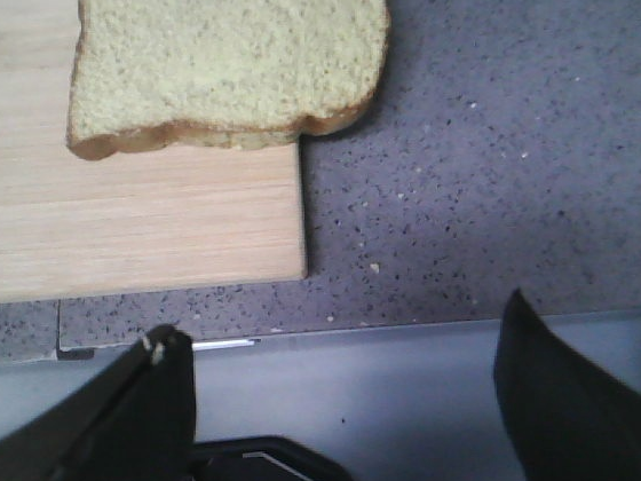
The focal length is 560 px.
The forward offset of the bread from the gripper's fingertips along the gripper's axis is 16.3 centimetres.
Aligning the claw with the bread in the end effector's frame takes 4.0 centimetres left and 4.9 centimetres up.
